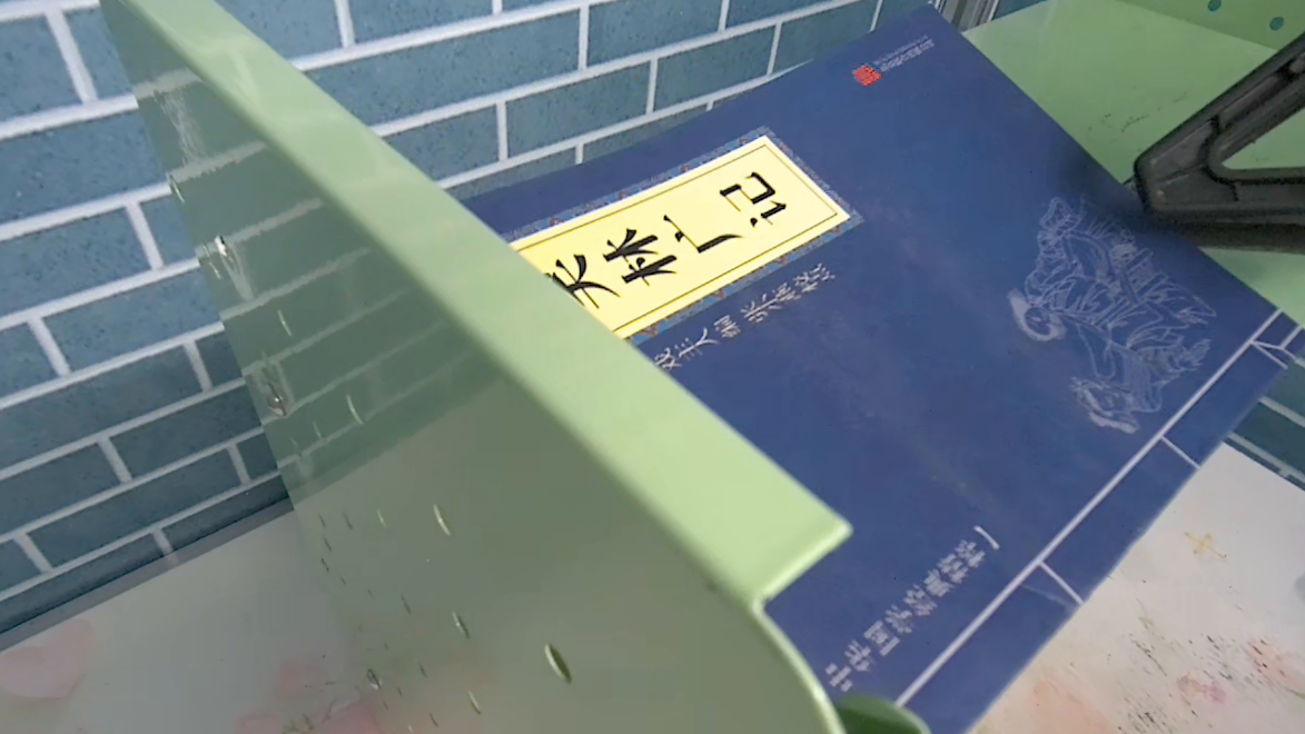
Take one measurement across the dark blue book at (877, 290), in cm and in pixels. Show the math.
Real span ~ 12.2 cm
Opposite edges: (718, 106), (1113, 565)
Span in pixels = sqrt((1113 - 718)**2 + (565 - 106)**2) = 606 px
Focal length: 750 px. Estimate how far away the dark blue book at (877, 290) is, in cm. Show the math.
Distance from the camera = focal length * real span / span in pixels = 750 * 12.2 / 606 = 15.1 cm
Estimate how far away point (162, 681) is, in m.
0.443
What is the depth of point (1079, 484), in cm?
14.1
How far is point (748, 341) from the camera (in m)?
0.146
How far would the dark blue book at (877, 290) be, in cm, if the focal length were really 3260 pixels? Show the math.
Distance from the camera = focal length * real span / span in pixels = 3260 * 12.2 / 606 = 65.6 cm
